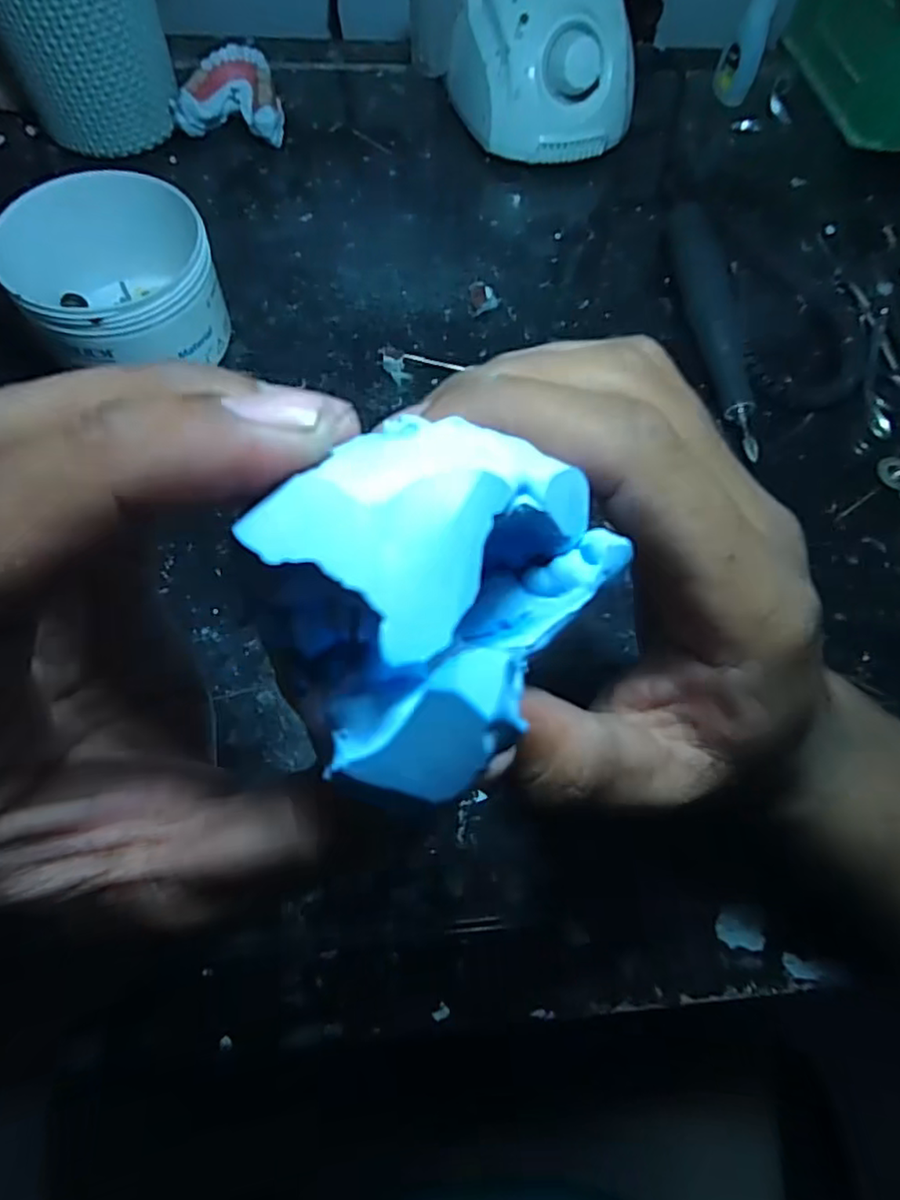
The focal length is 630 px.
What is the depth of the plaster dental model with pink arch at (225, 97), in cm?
40.4
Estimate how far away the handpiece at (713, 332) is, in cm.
35.5
